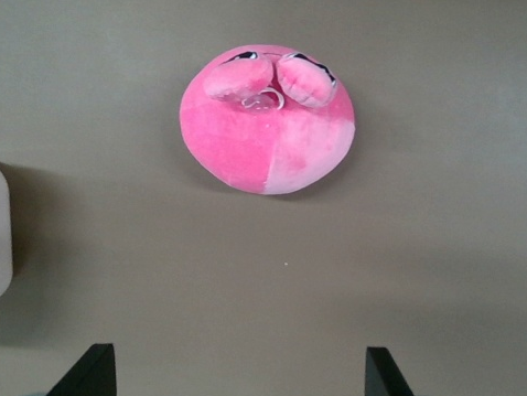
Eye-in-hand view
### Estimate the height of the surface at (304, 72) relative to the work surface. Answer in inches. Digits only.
6.8

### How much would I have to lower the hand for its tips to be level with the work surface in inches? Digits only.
15.2

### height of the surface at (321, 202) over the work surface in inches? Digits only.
0.0

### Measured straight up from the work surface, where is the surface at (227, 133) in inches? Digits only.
4.6

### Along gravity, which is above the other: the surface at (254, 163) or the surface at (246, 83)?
surface at (246, 83)

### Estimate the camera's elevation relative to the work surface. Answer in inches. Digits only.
21.3

